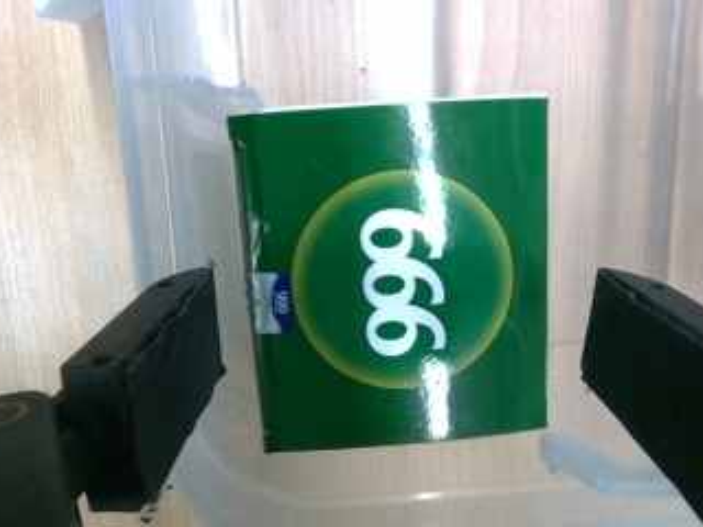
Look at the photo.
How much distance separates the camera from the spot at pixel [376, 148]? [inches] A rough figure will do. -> Around 4 in.
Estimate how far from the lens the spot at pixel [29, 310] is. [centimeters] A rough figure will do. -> The camera is 19 cm from the spot at pixel [29, 310].
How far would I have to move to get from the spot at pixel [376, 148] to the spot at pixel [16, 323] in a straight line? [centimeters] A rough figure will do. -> Just about 17 cm.
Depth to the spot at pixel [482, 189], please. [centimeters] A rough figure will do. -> 11 cm from the camera.
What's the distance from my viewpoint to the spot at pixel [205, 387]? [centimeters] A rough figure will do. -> 9 cm or so.
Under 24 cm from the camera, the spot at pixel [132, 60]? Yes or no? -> Yes
